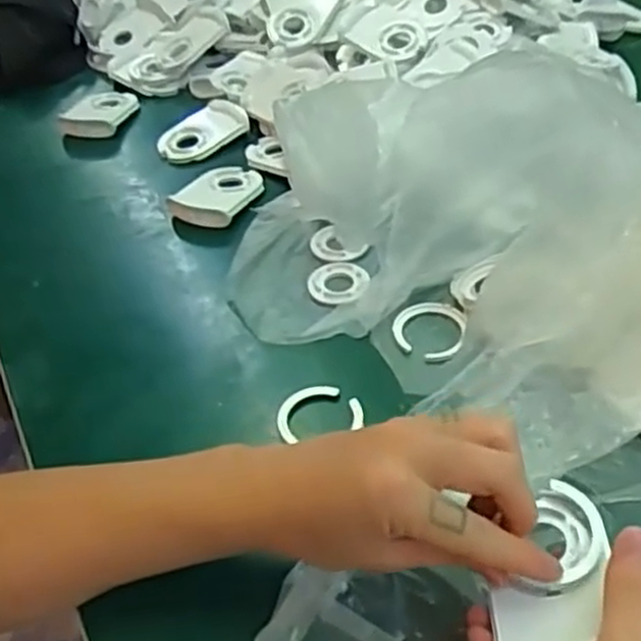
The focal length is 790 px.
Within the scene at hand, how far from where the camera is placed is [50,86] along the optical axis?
2.806 ft

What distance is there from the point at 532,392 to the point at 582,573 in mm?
137

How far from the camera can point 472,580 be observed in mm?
403

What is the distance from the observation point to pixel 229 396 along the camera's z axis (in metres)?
0.506

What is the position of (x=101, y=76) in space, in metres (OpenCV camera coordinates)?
(-0.231, -0.257, 0.850)

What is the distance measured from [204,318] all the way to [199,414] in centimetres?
8.8

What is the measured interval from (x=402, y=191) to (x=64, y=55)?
0.500 metres

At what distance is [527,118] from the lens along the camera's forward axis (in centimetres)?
56.2

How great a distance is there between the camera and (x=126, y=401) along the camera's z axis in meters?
0.513

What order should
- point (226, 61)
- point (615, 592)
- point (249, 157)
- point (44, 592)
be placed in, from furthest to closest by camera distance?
point (226, 61) > point (249, 157) > point (44, 592) > point (615, 592)

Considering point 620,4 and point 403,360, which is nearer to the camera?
point 403,360

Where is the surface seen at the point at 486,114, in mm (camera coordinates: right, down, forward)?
(118, -146, 557)

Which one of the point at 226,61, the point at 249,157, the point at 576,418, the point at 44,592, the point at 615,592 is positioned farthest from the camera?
the point at 226,61

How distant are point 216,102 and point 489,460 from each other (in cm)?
53.3

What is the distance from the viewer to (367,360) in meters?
0.520

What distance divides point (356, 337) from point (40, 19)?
0.571m

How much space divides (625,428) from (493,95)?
256 millimetres

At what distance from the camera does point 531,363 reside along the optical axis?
1.529ft

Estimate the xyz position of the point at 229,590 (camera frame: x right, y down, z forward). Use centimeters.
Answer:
(-4.8, 14.4, 42.5)

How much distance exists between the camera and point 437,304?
552 mm

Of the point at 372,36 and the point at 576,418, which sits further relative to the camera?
the point at 372,36

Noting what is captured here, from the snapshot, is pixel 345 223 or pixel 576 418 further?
pixel 345 223

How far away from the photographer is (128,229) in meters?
0.652
